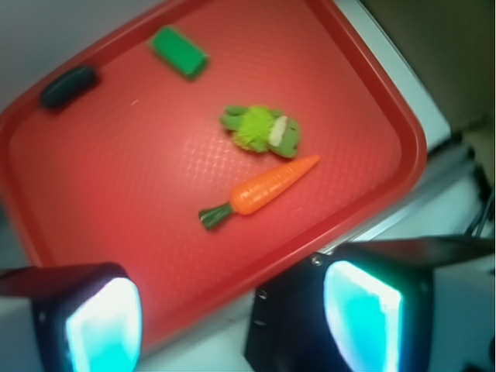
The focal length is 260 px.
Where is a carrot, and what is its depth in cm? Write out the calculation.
Location: (270, 187)
Opposite edges: (202, 225), (318, 155)
Span in pixels = sqrt((318 - 202)^2 + (225 - 155)^2) = 135 px
Actual span: about 12.7 cm
Distance from the camera = focal length * actual span / span in pixels = 260 * 12.7 / 135 = 24.5 cm
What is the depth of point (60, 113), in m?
0.27
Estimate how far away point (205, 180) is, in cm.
25.8
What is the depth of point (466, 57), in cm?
19.3
